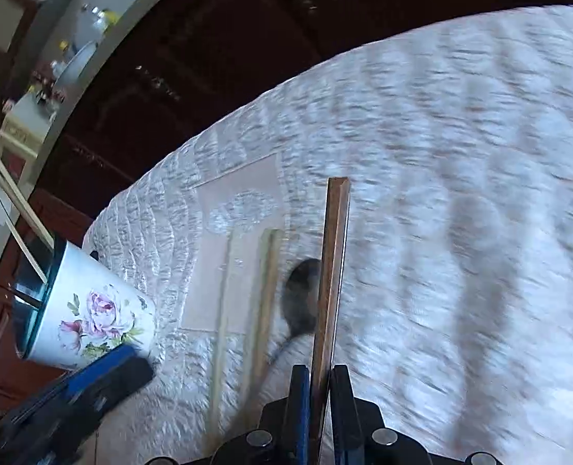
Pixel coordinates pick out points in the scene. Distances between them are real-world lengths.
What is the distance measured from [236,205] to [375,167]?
0.391 feet

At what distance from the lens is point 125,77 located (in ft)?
2.23

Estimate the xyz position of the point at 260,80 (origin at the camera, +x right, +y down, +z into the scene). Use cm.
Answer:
(-6.6, -36.8, 70.0)

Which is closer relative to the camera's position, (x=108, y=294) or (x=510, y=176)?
(x=510, y=176)

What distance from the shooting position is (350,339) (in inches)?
5.92

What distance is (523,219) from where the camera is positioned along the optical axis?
12.3 cm

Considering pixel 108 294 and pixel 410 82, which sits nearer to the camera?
pixel 410 82

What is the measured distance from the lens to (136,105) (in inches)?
29.82

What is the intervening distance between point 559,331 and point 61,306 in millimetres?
312

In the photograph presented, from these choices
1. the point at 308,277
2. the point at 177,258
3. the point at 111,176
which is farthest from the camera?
the point at 111,176

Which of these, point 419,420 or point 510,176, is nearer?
point 419,420

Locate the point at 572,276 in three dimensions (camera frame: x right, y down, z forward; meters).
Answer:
(0.124, 0.012, 0.096)

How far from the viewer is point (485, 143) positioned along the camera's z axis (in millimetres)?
146

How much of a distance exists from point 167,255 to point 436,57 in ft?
0.96

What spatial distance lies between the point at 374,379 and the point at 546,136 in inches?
6.21

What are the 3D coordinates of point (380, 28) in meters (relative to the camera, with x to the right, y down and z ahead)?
(0.179, -0.440, 0.549)

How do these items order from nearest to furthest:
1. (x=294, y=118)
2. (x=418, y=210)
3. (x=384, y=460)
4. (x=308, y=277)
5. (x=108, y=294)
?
(x=384, y=460) < (x=418, y=210) < (x=308, y=277) < (x=294, y=118) < (x=108, y=294)

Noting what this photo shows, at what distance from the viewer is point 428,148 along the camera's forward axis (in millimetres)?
167

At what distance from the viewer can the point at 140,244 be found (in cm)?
34.5

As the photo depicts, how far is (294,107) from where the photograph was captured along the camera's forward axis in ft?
0.73

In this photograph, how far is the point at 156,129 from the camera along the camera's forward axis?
83.6cm

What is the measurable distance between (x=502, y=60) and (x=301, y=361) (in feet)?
0.70

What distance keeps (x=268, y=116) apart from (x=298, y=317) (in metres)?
0.15
